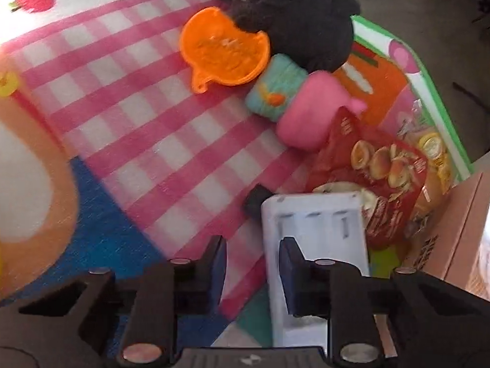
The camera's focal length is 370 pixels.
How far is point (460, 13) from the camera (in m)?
3.168
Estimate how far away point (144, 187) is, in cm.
17.4
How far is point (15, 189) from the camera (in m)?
0.141
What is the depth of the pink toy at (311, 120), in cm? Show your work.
Actual size ≈ 4.8 cm
Endpoints: (290, 146), (342, 86)
Size in the image = √((342 − 290)² + (146 − 86)²) = 79 px
Distance = focal length × actual size ÷ size in the image = 370 × 4.8 ÷ 79 = 22.5 cm
